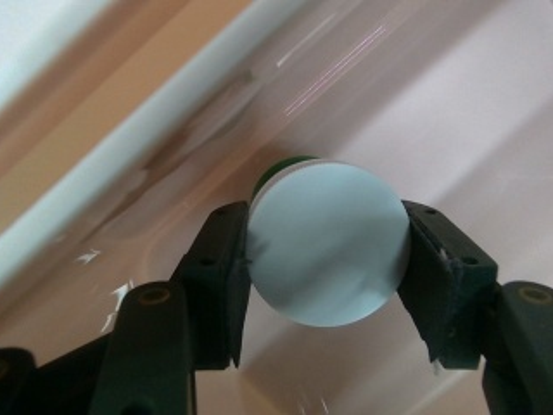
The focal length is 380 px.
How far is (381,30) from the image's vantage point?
5.89 inches

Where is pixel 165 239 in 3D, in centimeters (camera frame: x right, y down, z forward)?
(-4.7, 1.4, 16.1)

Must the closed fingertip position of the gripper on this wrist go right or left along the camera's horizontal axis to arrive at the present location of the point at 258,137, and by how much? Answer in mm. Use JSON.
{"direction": "left", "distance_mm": 20}

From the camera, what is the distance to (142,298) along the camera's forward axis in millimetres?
70

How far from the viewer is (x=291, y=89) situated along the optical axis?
152mm

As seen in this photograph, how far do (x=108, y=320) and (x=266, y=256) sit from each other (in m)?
0.113

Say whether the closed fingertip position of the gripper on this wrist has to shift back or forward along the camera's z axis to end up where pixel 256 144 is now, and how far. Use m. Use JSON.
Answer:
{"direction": "forward", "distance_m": 0.042}

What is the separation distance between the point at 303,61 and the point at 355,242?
0.091 m

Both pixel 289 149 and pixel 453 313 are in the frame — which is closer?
pixel 453 313

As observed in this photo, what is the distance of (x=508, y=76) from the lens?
0.156 meters

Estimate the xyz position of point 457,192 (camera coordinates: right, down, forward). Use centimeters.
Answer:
(8.0, -0.6, 16.3)

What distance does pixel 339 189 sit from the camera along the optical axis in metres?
0.087

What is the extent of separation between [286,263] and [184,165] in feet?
0.273

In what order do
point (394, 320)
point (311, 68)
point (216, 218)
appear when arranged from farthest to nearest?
point (394, 320), point (311, 68), point (216, 218)

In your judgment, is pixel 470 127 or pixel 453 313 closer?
pixel 453 313

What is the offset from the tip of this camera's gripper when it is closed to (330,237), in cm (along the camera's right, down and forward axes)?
(0.0, 0.0, -2.4)

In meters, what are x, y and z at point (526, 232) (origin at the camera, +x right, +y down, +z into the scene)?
(0.114, 0.011, 0.168)

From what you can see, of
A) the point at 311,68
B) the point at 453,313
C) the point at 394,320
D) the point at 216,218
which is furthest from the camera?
the point at 394,320

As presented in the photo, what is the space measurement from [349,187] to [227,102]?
0.273 feet

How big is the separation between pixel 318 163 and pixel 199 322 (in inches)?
1.71

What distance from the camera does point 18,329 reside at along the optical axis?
0.167 m

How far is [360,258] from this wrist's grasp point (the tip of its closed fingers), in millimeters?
25

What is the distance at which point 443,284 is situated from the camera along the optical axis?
74mm

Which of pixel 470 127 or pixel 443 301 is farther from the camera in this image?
pixel 470 127

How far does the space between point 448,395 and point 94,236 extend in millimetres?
178

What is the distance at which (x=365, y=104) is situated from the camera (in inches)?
6.10

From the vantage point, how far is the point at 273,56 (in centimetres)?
14.9
